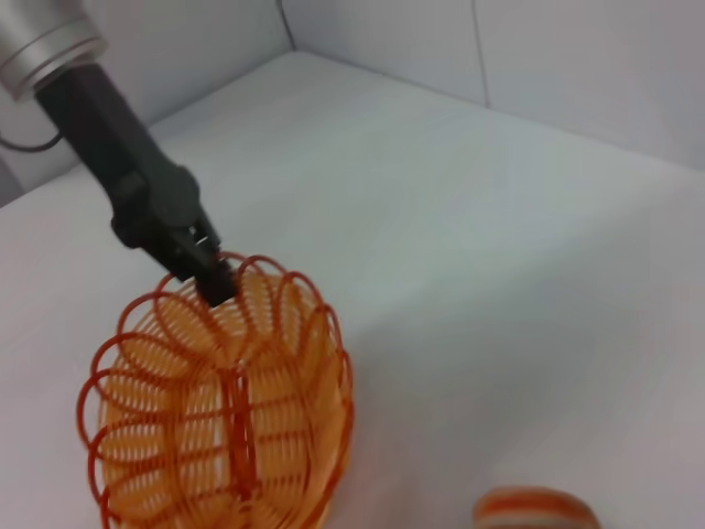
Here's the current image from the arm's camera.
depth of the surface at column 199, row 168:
719 millimeters
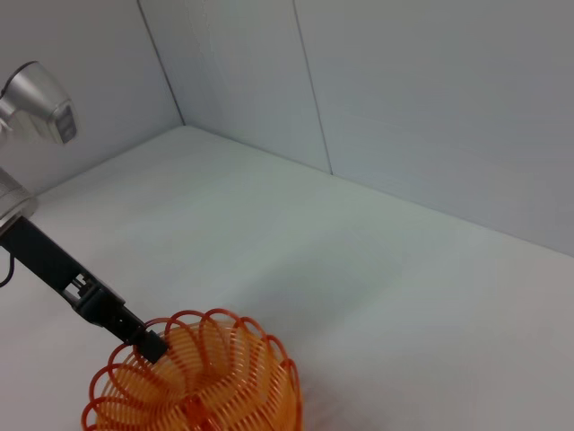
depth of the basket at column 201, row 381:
412 millimeters
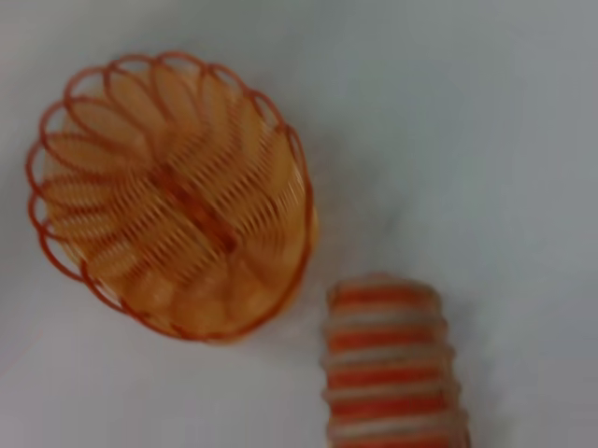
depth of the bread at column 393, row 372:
246 millimeters
